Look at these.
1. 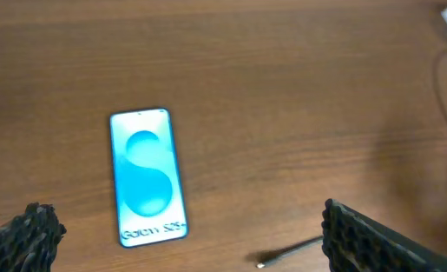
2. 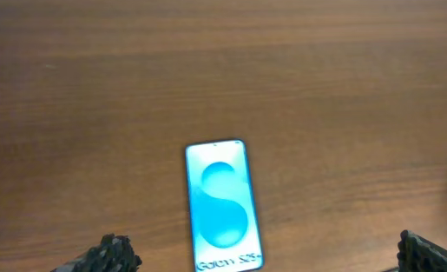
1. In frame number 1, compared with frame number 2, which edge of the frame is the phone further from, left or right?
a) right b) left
a
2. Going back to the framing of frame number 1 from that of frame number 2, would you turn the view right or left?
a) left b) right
b
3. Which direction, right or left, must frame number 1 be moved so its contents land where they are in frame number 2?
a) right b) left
a
